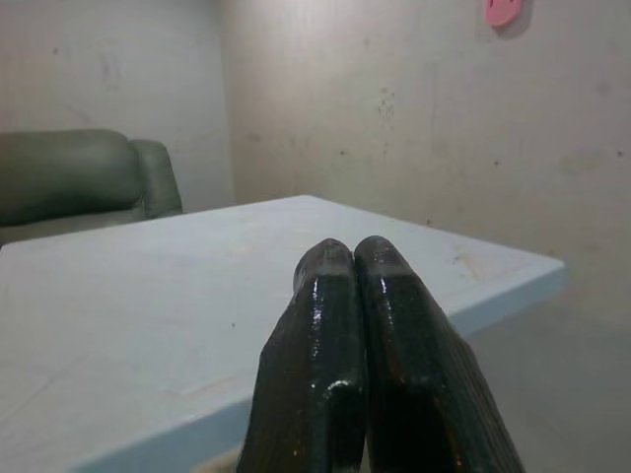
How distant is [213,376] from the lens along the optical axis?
0.373 metres

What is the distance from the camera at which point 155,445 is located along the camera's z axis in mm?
299

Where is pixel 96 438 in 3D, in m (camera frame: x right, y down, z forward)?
(-0.167, 0.156, 0.306)

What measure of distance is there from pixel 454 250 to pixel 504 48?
1.504 feet

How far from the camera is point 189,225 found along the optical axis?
939mm

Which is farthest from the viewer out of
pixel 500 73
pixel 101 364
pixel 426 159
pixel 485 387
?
pixel 426 159

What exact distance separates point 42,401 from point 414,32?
102.5 centimetres

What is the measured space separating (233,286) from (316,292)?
1.724ft

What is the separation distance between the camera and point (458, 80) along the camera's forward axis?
35.58 inches

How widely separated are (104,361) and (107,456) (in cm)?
13.5

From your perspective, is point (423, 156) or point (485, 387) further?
point (423, 156)

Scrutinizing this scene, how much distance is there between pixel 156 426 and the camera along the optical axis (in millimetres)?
317

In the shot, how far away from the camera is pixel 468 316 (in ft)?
1.605

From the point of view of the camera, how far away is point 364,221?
89.2 centimetres

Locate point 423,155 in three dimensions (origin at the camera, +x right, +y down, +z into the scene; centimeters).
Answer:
(28.4, -20.5, 102.5)

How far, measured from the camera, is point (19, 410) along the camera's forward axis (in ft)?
1.111

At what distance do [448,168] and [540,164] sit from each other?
0.211m

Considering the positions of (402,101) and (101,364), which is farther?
(402,101)

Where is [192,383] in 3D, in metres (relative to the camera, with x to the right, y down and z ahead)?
(-0.110, 0.136, 0.365)

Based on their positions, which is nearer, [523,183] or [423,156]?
[523,183]

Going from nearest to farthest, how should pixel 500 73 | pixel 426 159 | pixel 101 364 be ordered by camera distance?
pixel 101 364
pixel 500 73
pixel 426 159

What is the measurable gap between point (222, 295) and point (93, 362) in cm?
18.1

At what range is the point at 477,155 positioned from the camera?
0.901 m
